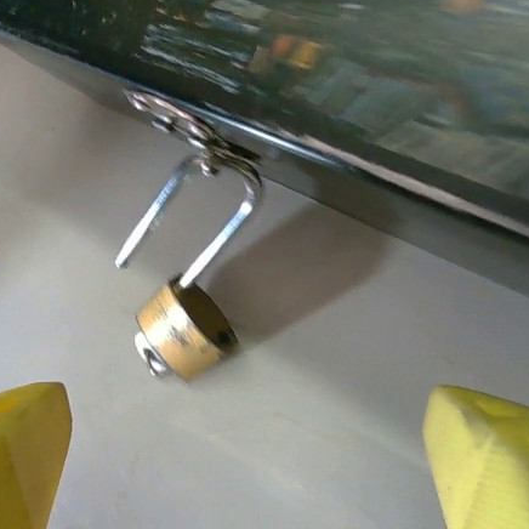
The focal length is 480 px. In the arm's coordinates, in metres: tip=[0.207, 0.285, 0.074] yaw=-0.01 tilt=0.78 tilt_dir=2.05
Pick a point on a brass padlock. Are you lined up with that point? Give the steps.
Brass padlock: at (186, 335)
Where the gripper would land, going straight down: (331, 383)
Offset right in the image ≈ -0.040 m
Offset up in the image ≈ 0.015 m
Image right, in the arm's axes = (cos(yaw), sin(yaw)) = (cos(-0.01), sin(-0.01)) = (1.000, -0.010)
Image up, in the arm's axes = (-sin(yaw), cos(yaw)) = (0.010, 1.000)
Move = offset right × image right + offset up × image up = -0.040 × (1.000, -0.010) + 0.015 × (0.010, 1.000) = (-0.040, 0.015) m
New position = tip + move = (0.207, 0.285) + (-0.040, 0.015) = (0.167, 0.300) m
Length of the move = √((-0.040)² + 0.015²) = 0.043 m
Lined up (within 0.02 m)? 0.043 ≥ 0.02, so no
